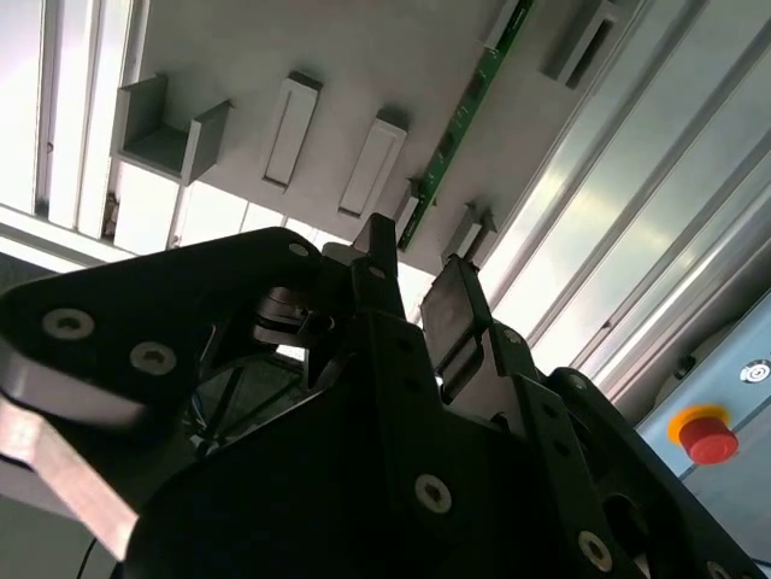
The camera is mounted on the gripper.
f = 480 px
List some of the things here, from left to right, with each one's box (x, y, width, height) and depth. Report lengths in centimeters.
- green circuit board strip: [398, 0, 136, 251], 21.7 cm
- red emergency stop button: [679, 416, 59, 50], 28.3 cm

